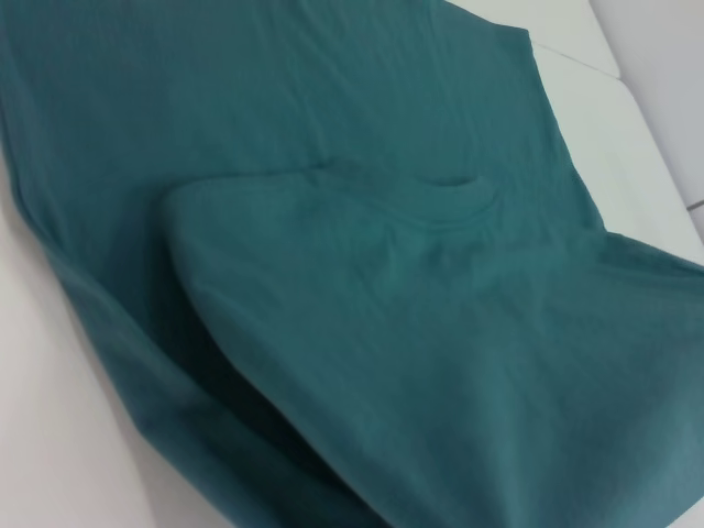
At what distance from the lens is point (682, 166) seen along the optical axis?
2.886ft

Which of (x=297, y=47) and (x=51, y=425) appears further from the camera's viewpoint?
(x=297, y=47)

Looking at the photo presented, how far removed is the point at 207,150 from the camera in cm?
32.6

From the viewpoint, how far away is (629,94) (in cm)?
89.5

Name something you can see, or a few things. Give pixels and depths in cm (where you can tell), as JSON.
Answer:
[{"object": "round collar", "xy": [440, 210], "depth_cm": 41.3}, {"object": "blue shirt", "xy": [363, 276]}]

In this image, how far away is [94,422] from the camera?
0.796 feet

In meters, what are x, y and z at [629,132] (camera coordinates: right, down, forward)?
(0.347, -0.166, 0.826)

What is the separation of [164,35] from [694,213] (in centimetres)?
76.5

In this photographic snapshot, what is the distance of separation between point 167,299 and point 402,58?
291 millimetres

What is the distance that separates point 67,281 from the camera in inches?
9.90

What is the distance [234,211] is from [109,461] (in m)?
0.122

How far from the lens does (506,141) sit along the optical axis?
54.4 centimetres

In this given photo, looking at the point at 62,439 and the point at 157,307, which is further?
the point at 157,307

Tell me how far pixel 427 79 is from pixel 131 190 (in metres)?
0.283

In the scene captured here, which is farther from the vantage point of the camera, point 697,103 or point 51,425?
point 697,103

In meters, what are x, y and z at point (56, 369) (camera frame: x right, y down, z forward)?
(-0.103, 0.036, 0.242)

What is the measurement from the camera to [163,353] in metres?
0.262

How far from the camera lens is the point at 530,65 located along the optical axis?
2.128 ft
